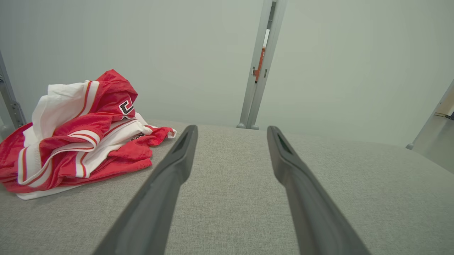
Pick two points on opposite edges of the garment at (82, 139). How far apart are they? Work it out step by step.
Actual size ≈ 14.9 cm
Edges: (68, 85), (94, 181)
Apparent size = sqrt((94 - 68)^2 + (181 - 85)^2) = 99 px
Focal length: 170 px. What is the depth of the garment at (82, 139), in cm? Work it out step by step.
Distance = focal length * actual size / apparent size = 170 * 14.9 / 99 = 25.6 cm
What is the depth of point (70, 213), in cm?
21.1
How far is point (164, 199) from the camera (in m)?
0.065
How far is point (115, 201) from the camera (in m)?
0.233
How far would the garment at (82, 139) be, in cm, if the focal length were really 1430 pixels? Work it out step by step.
Distance = focal length * actual size / apparent size = 1430 * 14.9 / 99 = 215.2 cm
